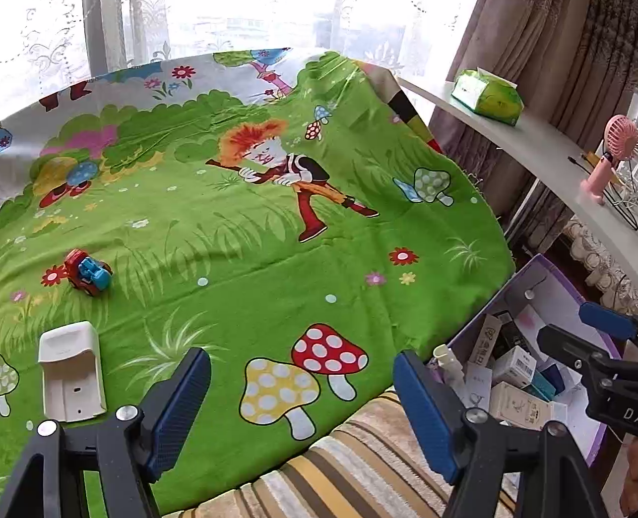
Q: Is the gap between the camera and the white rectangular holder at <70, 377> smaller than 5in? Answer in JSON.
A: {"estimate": false}
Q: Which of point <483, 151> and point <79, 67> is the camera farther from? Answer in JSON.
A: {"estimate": "point <483, 151>"}
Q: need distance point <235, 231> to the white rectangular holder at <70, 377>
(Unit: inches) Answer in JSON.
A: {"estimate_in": 9.1}
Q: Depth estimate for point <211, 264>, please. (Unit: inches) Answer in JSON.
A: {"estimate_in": 11.6}
